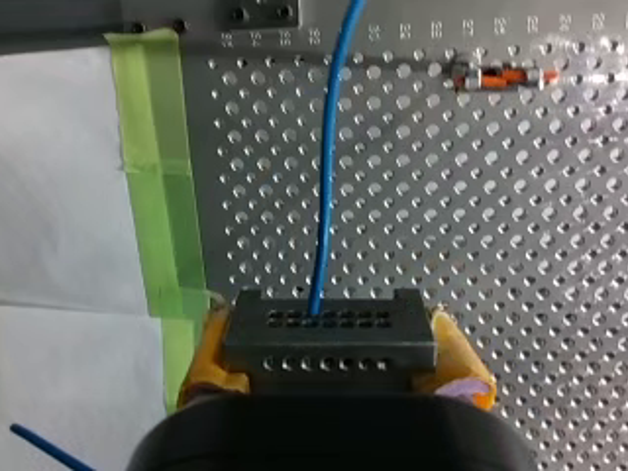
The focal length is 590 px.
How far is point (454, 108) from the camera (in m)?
0.399
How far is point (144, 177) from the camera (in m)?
0.442
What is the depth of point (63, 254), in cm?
47.4
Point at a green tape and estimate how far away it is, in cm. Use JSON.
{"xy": [144, 53], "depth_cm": 41.4}
